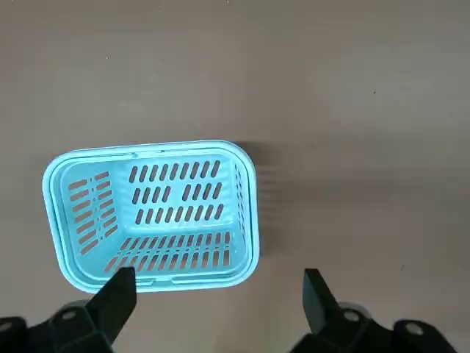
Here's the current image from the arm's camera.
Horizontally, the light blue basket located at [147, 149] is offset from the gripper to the left.
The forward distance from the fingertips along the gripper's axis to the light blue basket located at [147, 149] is 0.270 m.
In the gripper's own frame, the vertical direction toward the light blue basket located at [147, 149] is up.
